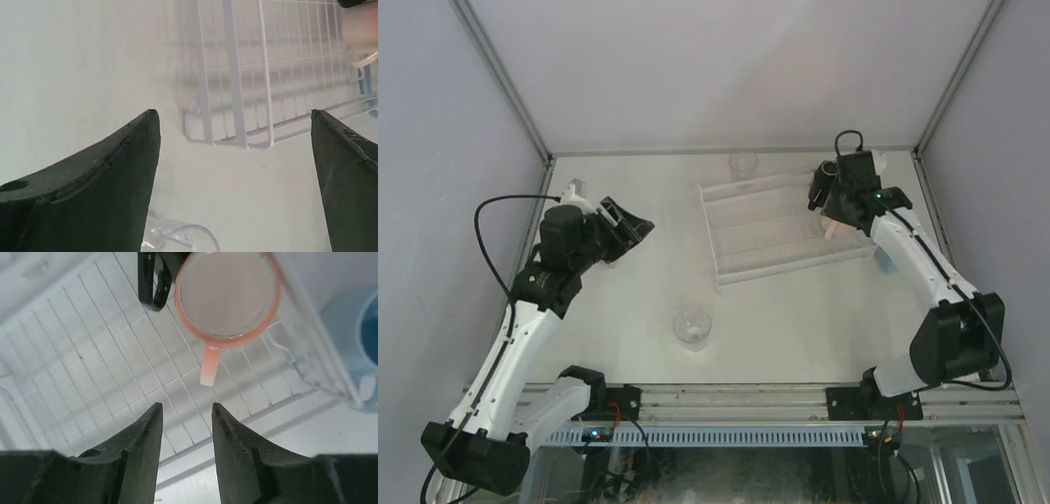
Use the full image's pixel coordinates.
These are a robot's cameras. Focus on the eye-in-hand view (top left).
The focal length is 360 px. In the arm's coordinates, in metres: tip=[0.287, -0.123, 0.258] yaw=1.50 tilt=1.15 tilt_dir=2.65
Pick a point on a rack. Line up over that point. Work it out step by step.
Rack: at (245, 29)
Where the gripper would land: (60, 118)
Error right in the image ≈ 0.239 m
Error up in the image ≈ 0.123 m
Image right, in the arm's axes = (cos(yaw), sin(yaw)) = (cos(1.50), sin(1.50)) = (0.071, 0.997)
Image up, in the arm's axes = (-sin(yaw), cos(yaw)) = (-0.997, 0.071)
Move = error right · image right + error up · image up = 0.239 · (0.071, 0.997) + 0.123 · (-0.997, 0.071) = (-0.106, 0.247) m
Target = tip + move = (0.287, -0.123) + (-0.106, 0.247) = (0.181, 0.124) m
Length of the move = √((-0.106)² + 0.247²) = 0.269 m
Lined up to begin with (within 0.02 m)? 0.269 ≥ 0.02, so no
